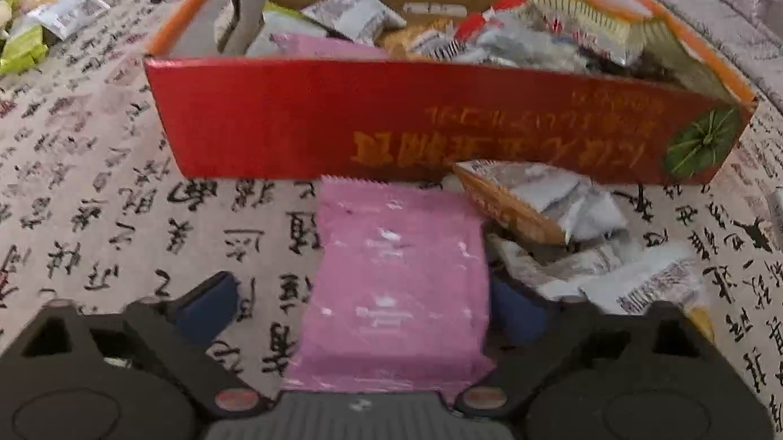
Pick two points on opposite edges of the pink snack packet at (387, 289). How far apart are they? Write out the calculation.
Physical size ≈ 5.8 cm
Edges: (313, 283), (489, 299)
Size in the image = √((489 − 313)² + (299 − 283)²) = 177 px
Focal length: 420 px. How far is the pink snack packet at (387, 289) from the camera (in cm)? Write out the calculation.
Distance from the camera = focal length × physical size ÷ size in the image = 420 × 5.8 ÷ 177 = 13.8 cm
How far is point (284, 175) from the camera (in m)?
0.196
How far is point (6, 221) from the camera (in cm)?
16.9
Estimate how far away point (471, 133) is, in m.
0.177
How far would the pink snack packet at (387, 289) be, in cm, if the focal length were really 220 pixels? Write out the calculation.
Distance from the camera = focal length × physical size ÷ size in the image = 220 × 5.8 ÷ 177 = 7.2 cm
